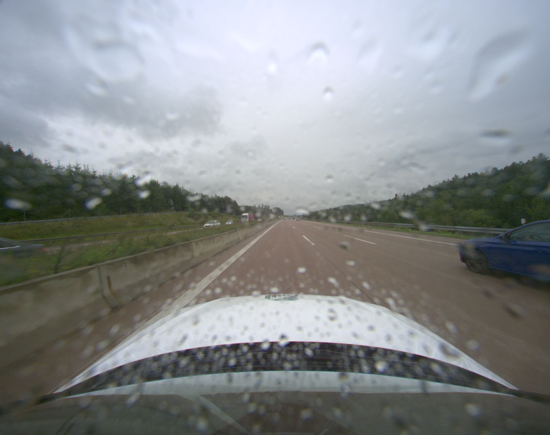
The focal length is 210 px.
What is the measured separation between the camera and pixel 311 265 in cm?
645

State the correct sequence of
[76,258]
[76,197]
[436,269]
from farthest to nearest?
[76,197] → [436,269] → [76,258]

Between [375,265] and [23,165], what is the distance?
5184cm

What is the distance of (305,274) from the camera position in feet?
18.0

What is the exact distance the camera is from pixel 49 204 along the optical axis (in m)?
32.1

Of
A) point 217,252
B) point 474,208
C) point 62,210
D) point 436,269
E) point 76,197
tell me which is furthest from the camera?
point 474,208

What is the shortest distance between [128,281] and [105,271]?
0.56 meters

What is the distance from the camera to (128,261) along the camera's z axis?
406 cm

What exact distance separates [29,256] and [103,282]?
91.1 inches

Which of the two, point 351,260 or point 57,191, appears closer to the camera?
point 351,260

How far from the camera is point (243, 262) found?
281 inches

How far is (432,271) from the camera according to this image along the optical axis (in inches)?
220

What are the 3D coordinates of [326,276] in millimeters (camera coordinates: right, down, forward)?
(1233, 1527, 5324)

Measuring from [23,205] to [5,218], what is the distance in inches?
93.3

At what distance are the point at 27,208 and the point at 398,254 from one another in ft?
153

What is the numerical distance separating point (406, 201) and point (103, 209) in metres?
88.7

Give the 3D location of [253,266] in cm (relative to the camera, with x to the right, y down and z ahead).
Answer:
(-83, 158, 660)

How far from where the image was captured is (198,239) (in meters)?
7.51

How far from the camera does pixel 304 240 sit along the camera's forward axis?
44.7 ft

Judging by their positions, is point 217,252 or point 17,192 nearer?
point 217,252

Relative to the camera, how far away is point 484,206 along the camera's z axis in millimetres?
49742

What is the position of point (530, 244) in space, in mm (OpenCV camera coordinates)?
(5315, 584, 4340)

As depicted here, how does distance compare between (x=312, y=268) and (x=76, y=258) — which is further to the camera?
(x=312, y=268)
